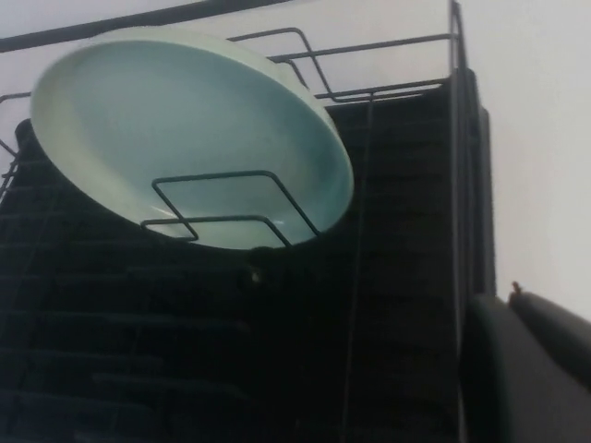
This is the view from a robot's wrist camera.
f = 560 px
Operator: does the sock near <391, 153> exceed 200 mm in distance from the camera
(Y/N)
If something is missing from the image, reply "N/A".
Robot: N/A
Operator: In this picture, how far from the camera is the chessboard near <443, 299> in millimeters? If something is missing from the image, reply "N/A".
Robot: N/A
Operator: Where in the image can you see the plate? If something is missing from the image, reply "N/A".
Robot: <185, 139>
